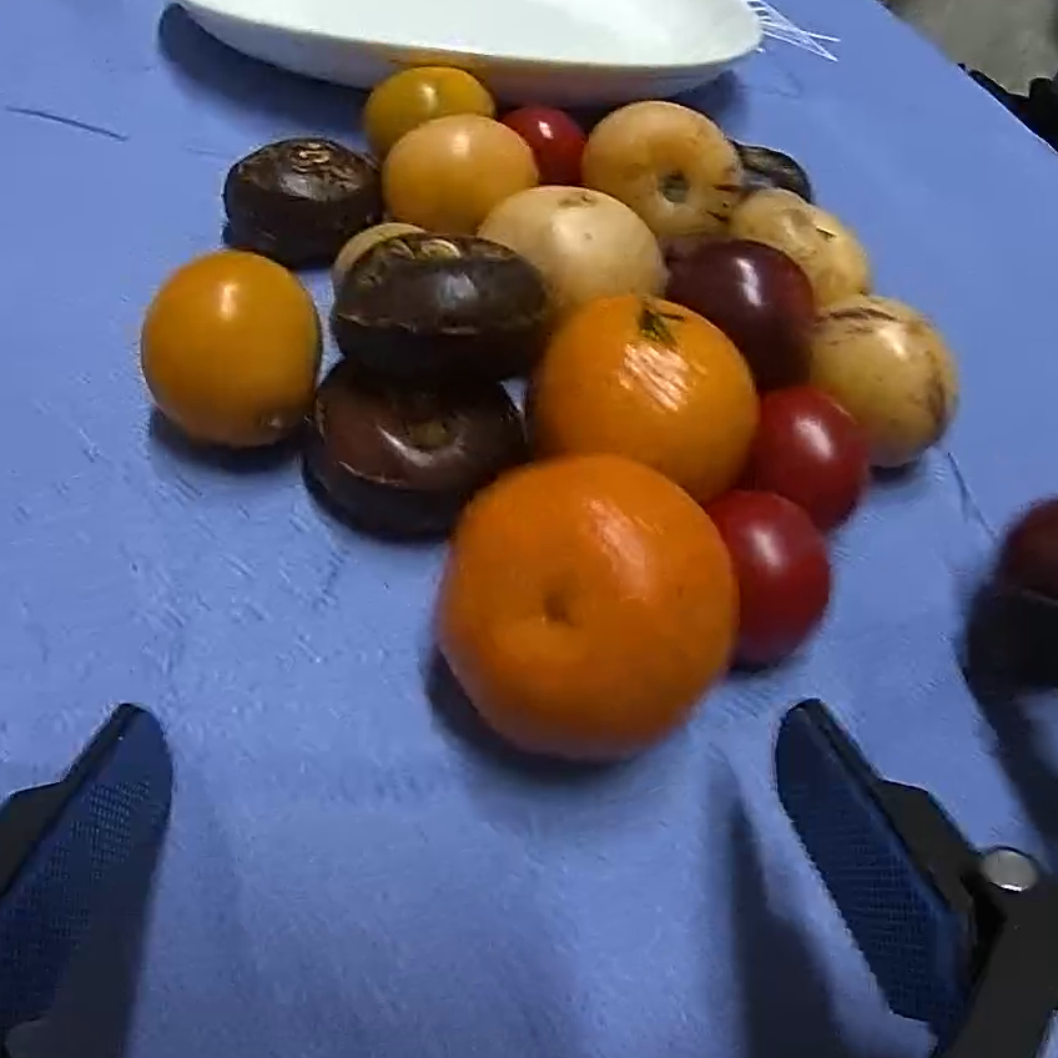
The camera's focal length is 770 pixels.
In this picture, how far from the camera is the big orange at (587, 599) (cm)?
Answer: 10.3 centimeters from the camera.
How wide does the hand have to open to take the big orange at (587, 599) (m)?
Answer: About 0.045 meters, judging by the image.
